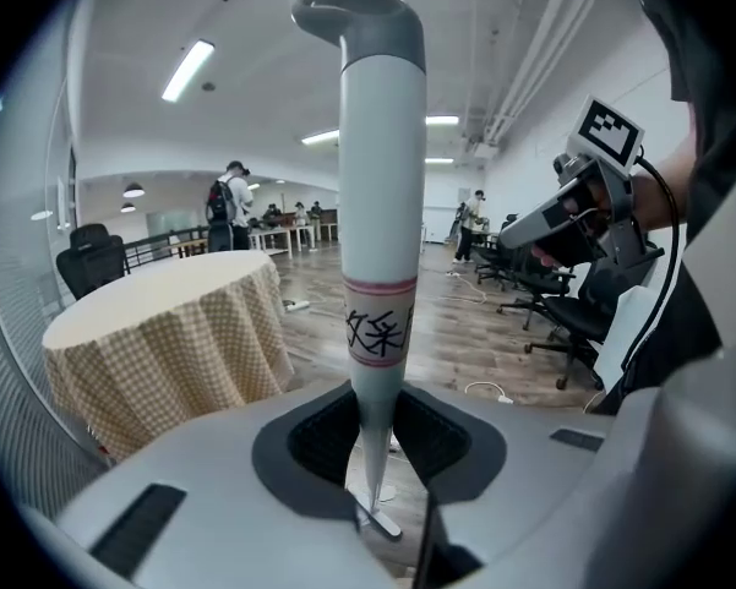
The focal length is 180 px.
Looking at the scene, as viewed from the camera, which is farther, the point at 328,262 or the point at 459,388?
the point at 328,262

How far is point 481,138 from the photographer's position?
9.542 ft

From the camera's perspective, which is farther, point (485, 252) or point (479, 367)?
point (485, 252)

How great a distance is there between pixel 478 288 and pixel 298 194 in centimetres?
529.3

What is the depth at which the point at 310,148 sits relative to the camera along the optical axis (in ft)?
14.626

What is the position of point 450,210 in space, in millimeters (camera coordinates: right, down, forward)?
(2514, -2604, 5088)

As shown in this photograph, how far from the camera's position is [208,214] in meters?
1.488

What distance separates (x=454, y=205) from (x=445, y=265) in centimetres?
277.1

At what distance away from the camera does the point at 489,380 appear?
3.126 ft

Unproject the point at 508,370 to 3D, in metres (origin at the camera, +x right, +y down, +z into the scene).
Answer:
(0.928, 0.509, 0.995)

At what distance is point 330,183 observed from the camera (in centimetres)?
539.4

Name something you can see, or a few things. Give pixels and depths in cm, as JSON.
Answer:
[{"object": "white broom handle", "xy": [380, 223], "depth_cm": 5.1}]

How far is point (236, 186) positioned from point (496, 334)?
2861mm

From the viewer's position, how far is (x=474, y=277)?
2.831 meters

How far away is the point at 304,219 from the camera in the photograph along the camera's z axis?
16.255 feet

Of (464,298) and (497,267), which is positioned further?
(497,267)

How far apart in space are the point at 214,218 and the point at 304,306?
4.422ft

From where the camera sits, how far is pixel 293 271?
127.95 inches
